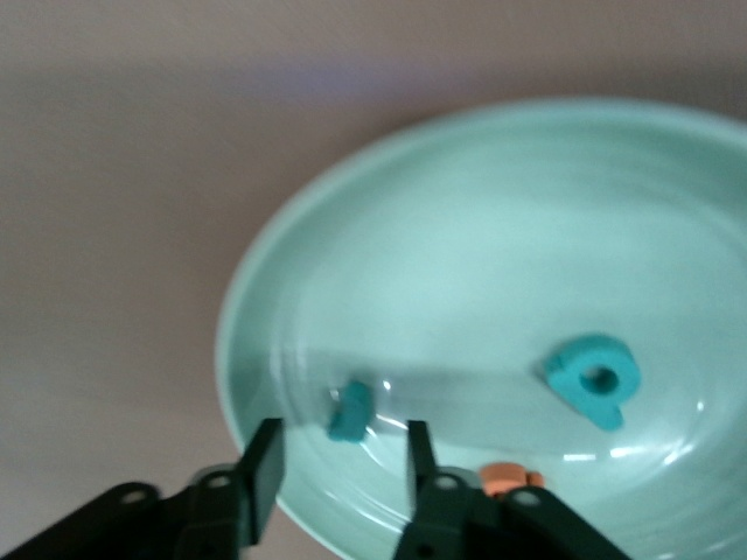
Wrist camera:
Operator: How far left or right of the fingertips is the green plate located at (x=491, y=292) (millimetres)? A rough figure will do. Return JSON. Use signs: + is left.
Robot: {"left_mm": -46}
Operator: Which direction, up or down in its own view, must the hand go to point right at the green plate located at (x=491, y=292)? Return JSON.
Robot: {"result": "up"}
